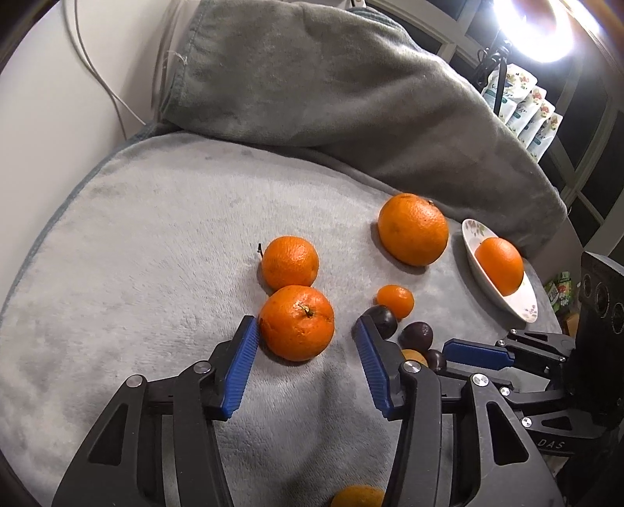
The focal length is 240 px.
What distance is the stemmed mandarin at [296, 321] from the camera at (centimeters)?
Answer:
11.0 cm
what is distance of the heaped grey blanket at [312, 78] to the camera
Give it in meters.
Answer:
0.207 m
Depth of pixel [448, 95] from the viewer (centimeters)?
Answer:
20.9 cm
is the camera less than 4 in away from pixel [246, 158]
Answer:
No
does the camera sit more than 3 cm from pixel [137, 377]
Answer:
Yes
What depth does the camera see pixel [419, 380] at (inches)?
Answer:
2.6 in
